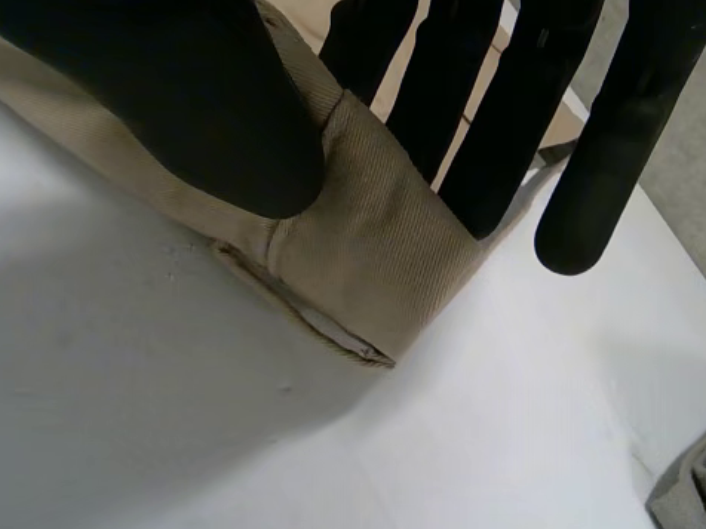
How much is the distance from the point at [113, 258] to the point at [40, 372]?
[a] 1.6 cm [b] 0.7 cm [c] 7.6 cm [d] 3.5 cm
[d]
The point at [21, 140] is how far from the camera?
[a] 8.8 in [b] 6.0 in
[b]
